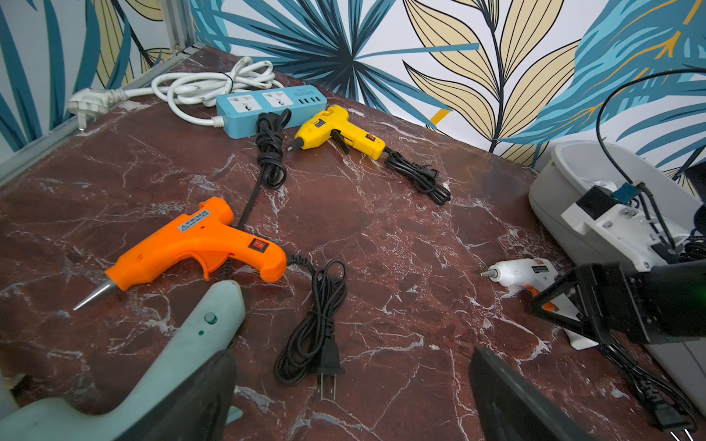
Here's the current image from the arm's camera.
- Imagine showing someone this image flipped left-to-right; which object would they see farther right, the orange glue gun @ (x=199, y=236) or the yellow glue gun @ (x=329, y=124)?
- The orange glue gun.
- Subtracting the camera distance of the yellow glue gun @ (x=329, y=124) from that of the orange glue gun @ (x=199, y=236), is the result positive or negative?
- Negative.
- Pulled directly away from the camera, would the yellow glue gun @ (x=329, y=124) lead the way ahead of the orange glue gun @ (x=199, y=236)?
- Yes.
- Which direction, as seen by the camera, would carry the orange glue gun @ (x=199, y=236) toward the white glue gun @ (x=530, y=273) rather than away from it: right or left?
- Right.
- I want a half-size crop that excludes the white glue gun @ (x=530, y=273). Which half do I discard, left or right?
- Right.
